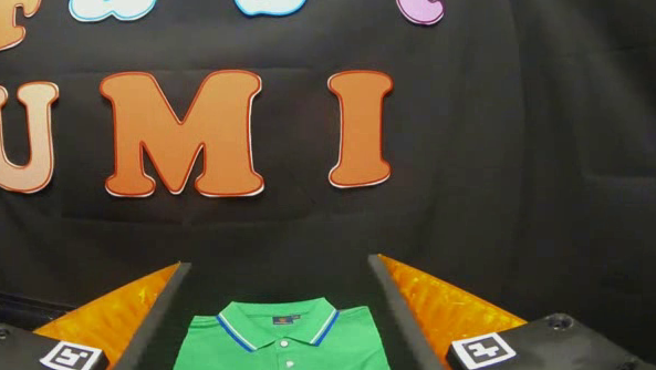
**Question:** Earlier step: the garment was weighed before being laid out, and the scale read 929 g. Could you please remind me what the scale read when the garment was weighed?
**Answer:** The scale read 929 g.

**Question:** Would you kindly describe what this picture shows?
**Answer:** Two gripper fingers with orange inner surfaces and black-and-white markers point toward a green collared shirt, with cut-out letters on a black cloth backdrop behind it.

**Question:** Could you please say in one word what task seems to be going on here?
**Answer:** Folding

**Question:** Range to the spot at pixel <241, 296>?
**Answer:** It's 85.2 centimetres away.

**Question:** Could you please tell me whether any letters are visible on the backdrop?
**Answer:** Yes, there are letters on the backdrop.

